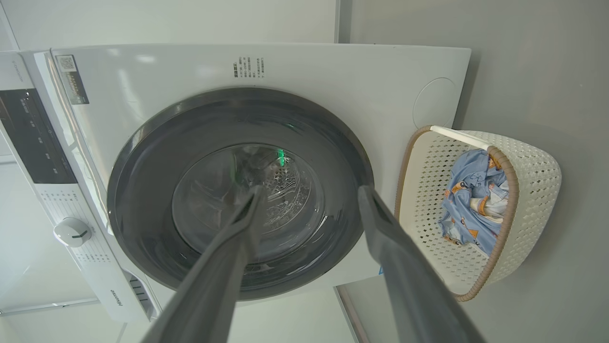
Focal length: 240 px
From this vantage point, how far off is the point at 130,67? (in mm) 306 mm
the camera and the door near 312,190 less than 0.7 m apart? yes
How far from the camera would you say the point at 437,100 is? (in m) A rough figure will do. 0.44 m
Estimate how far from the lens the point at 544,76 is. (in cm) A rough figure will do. 33 cm
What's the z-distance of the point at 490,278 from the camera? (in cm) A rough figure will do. 32 cm
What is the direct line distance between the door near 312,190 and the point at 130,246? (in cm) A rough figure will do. 32 cm
